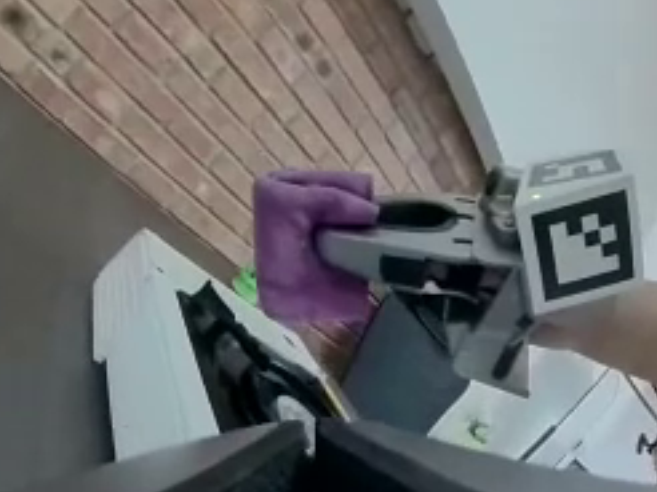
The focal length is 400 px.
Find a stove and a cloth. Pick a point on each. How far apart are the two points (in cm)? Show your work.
Stove: at (145, 356), depth ≈ 25.0 cm
Cloth: at (305, 244), depth ≈ 26.2 cm
Difference across the image ≈ 13.0 cm
Depth difference = 26.2 − 25.0 = 1.2 cm
Total distance = √(difference across the image² + depth difference²) = √(13.0² + 1.2²) = 13.1 cm
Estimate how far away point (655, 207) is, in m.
1.212
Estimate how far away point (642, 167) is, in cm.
133.7
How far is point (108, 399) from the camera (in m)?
0.267
